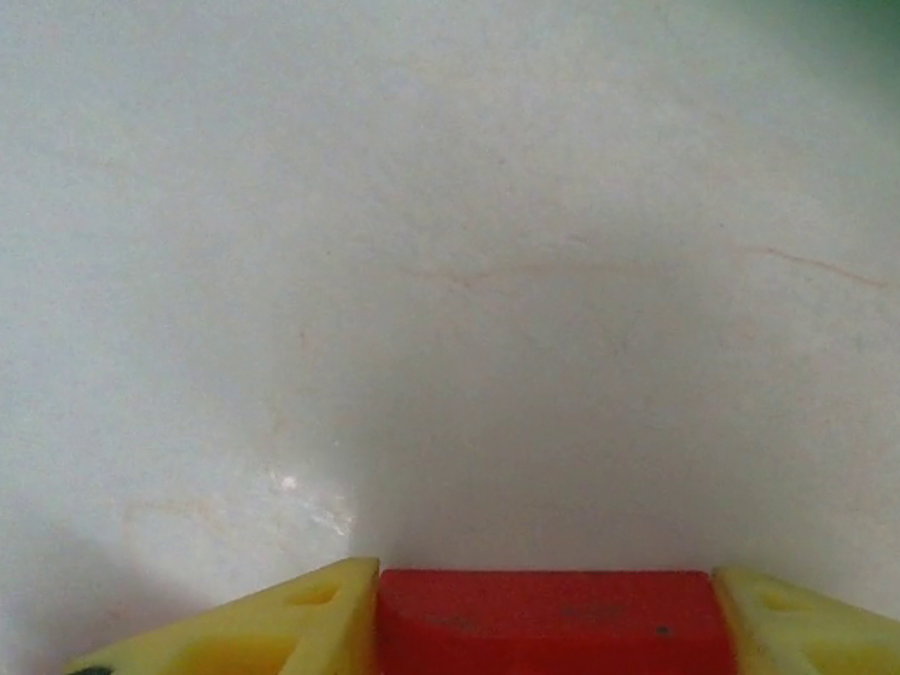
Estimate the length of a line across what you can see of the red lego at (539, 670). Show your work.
Physical size ≈ 4.3 cm
Opposite edges: (383, 670), (734, 670)
Size in pixels = 734 - 383 = 351 px
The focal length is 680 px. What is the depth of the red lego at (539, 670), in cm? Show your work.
Distance = focal length * physical size / size in pixels = 680 * 4.3 / 351 = 8.3 cm
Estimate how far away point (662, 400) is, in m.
0.094
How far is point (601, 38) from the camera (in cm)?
9.1
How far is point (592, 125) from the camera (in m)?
0.092
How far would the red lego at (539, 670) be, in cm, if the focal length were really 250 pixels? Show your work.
Distance = focal length * physical size / size in pixels = 250 * 4.3 / 351 = 3.1 cm
